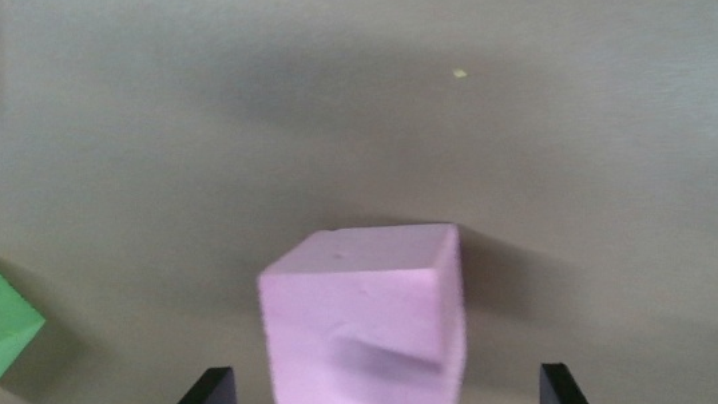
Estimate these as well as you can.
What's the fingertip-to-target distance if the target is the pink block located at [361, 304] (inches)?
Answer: ~0.9 in
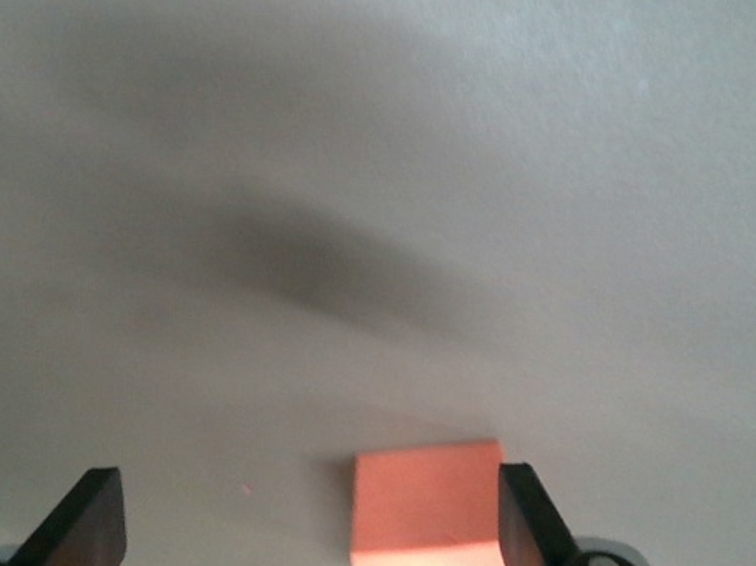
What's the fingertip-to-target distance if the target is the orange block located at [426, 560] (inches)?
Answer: ~4.0 in
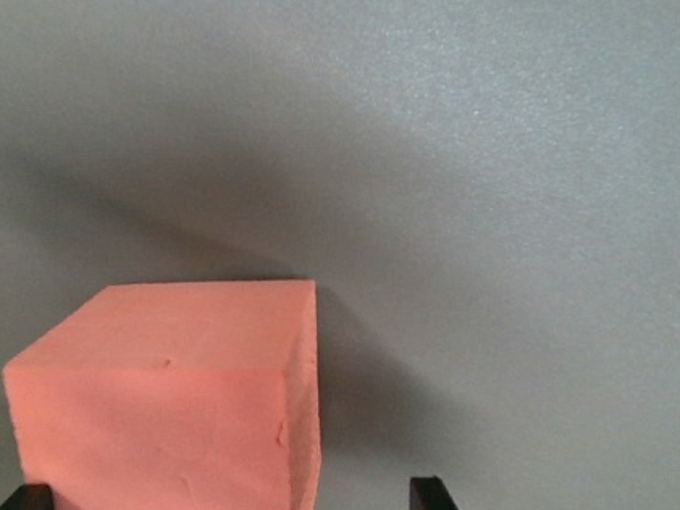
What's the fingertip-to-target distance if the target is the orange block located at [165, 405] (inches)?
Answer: ~1.8 in
